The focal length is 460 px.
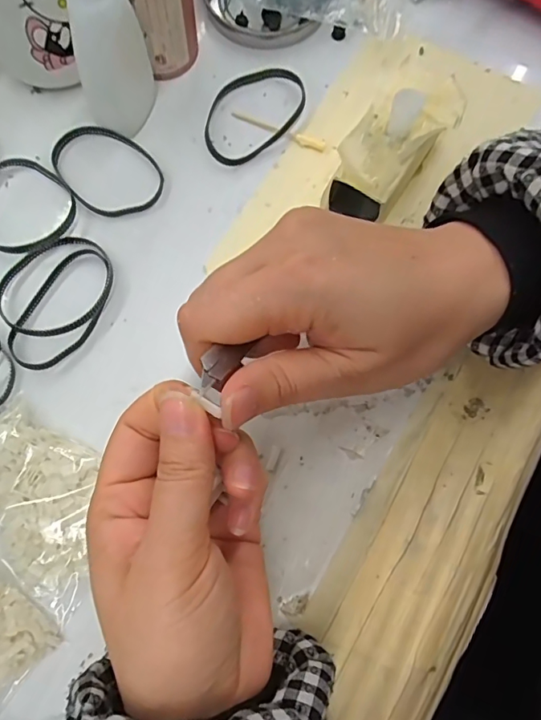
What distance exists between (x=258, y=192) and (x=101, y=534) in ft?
0.69

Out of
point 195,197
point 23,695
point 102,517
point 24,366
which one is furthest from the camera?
point 195,197

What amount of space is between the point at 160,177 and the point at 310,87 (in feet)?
0.35

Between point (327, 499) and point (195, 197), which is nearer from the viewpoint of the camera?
point (327, 499)

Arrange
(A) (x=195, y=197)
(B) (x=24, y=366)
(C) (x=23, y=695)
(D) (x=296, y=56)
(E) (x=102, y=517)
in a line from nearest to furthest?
(E) (x=102, y=517) < (C) (x=23, y=695) < (B) (x=24, y=366) < (A) (x=195, y=197) < (D) (x=296, y=56)

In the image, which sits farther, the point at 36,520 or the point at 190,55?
the point at 190,55

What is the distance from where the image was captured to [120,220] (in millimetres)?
273

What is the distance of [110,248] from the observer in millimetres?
266

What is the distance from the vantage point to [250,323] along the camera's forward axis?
0.545 ft

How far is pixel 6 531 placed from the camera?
0.672ft

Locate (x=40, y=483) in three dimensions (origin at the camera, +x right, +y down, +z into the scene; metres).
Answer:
(-0.111, 0.061, 0.210)

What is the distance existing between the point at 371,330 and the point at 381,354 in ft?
0.03

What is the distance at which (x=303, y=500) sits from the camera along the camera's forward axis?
223mm

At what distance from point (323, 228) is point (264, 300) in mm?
35

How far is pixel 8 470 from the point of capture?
21.0 centimetres

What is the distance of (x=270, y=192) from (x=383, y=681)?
0.26 metres

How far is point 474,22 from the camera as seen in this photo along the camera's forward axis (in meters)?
0.34

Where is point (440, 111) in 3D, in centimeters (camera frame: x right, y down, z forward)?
(8.5, -12.2, 26.6)

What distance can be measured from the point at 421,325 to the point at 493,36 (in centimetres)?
25.9

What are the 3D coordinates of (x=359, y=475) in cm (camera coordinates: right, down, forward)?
(4.5, 5.9, 22.9)

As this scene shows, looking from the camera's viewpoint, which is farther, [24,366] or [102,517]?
[24,366]

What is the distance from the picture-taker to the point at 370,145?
25.7cm

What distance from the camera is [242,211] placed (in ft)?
0.93
